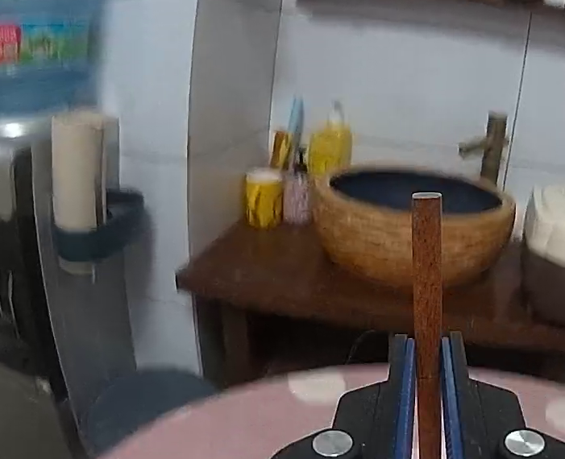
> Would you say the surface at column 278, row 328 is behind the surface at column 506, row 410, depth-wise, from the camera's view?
yes
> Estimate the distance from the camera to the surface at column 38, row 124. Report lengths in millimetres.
733 mm
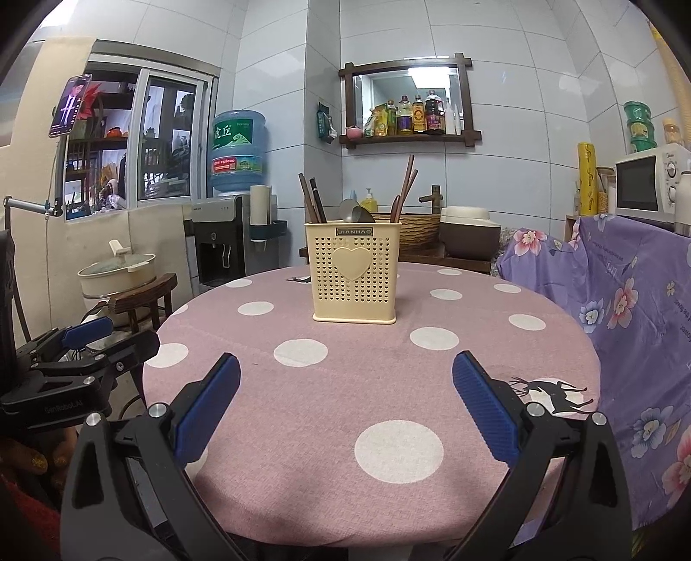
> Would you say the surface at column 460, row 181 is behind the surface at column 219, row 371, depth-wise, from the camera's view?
yes
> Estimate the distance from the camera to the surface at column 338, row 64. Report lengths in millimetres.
1248 mm
